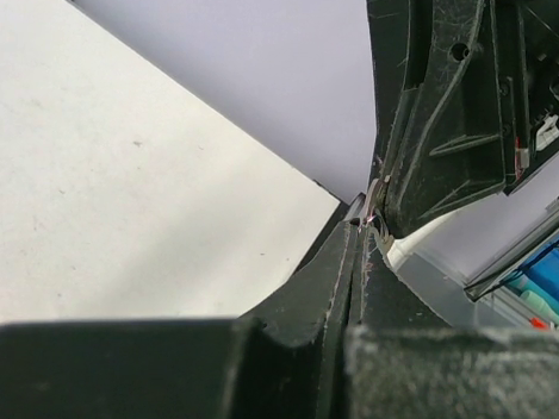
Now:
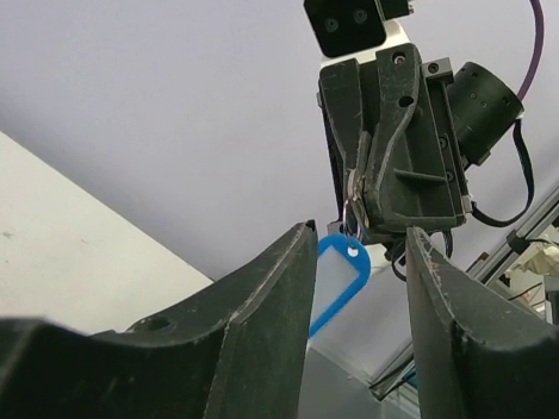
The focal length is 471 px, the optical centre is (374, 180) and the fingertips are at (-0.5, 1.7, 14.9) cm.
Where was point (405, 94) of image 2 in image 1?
[461, 40]
